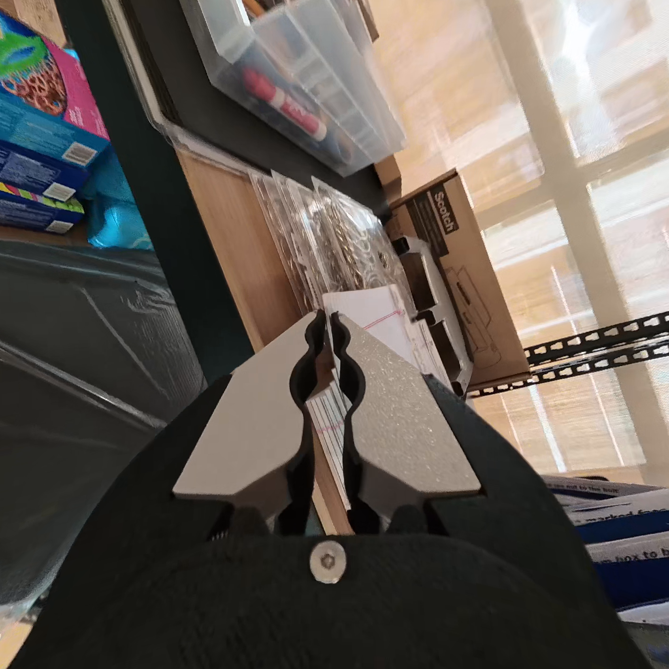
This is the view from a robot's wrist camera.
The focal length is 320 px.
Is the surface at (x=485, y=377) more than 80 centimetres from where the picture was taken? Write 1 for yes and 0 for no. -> 0
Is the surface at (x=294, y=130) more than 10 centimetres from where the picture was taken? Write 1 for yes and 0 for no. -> 1
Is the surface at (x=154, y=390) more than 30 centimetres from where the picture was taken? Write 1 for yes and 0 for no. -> 1
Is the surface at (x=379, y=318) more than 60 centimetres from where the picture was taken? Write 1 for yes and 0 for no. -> 0
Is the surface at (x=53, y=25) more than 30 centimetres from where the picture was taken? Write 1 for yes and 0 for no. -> 1
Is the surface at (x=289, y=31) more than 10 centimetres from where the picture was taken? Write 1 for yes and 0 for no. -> 1
